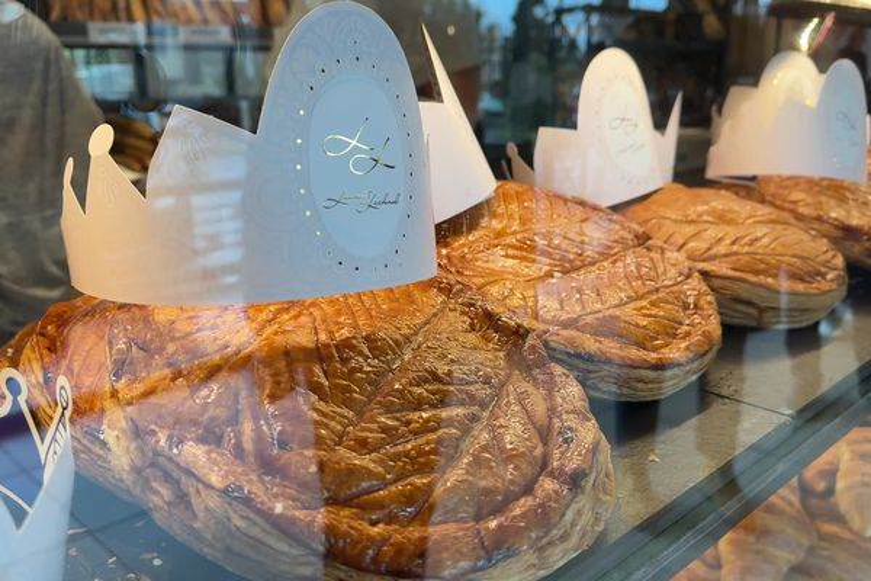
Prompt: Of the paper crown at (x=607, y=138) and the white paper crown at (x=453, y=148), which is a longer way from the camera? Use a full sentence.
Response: Comparing the white paper crown at (x=453, y=148) and the paper crown at (x=607, y=138), the more distant object is the paper crown.

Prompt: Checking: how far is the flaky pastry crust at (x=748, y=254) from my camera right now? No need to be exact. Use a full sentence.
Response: The distance between the lens and the flaky pastry crust at (x=748, y=254) is 103 cm.

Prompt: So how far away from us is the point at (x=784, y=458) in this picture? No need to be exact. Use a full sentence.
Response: Measured from the camera, the point at (x=784, y=458) is 90 cm away.

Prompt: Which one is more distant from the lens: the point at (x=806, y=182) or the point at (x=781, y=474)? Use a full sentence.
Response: Given the point at (x=806, y=182) and the point at (x=781, y=474), the farther one from the lens is the point at (x=806, y=182).

